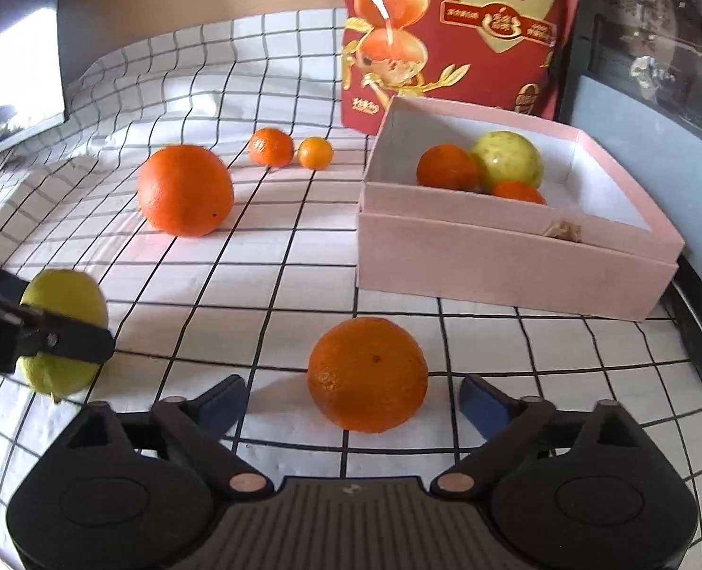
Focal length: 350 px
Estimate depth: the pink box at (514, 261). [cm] ~17.3 centimetres.
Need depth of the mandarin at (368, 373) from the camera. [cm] ~12.3 centimetres.
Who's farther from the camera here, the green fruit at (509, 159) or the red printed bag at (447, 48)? The red printed bag.
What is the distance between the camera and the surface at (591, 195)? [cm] ~26.3 centimetres.
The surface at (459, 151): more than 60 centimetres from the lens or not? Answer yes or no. No.
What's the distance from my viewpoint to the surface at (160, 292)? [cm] ~20.8 centimetres.
